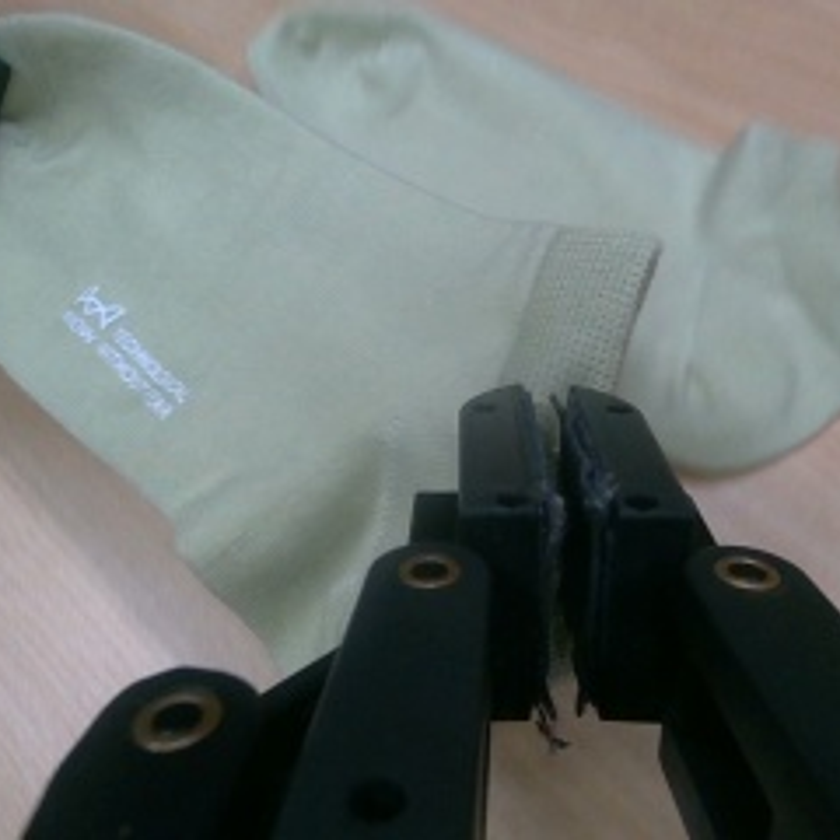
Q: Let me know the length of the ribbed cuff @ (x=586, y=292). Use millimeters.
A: Maybe 26 millimeters.
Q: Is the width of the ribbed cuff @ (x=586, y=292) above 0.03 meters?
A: No
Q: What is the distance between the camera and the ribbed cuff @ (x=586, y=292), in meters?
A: Around 0.111 meters.
